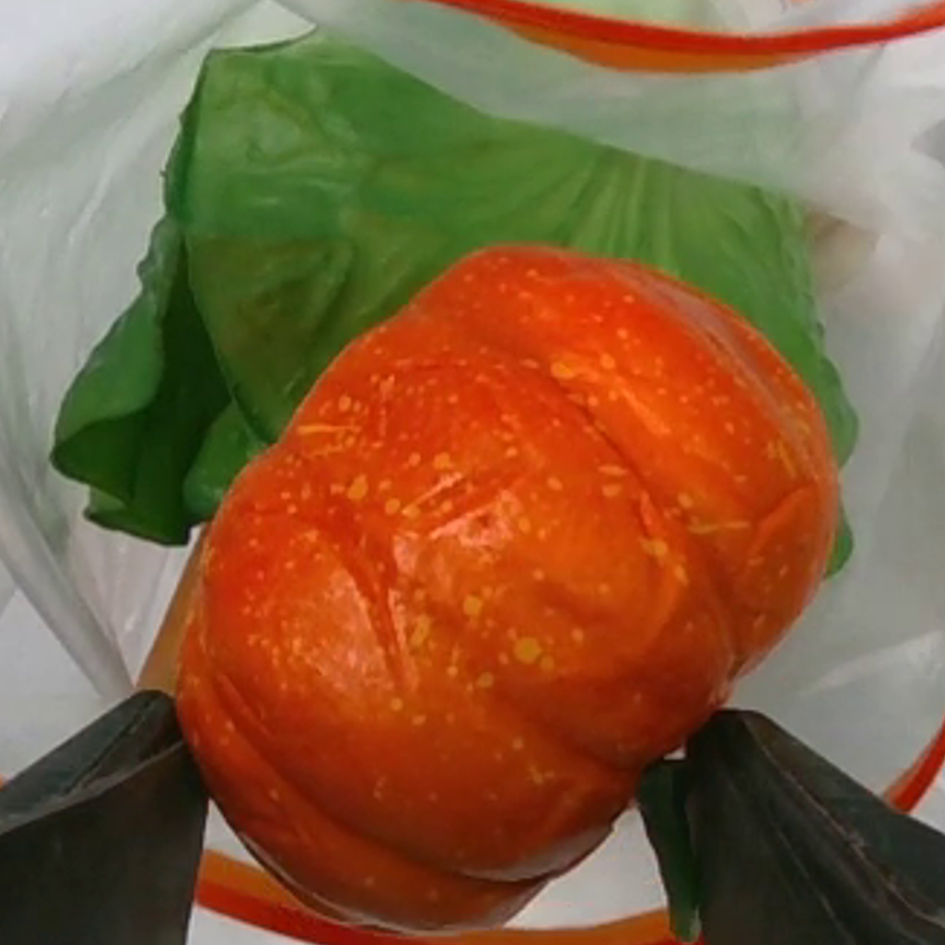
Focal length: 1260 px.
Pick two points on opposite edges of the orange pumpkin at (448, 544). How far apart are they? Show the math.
True span ~ 5.0 cm
Endpoints: (300, 413), (678, 747)
Span in the image = sqrt((678 - 300)**2 + (747 - 413)**2) = 504 px
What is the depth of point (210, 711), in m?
0.123
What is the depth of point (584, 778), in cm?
11.7
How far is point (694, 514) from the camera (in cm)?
11.5
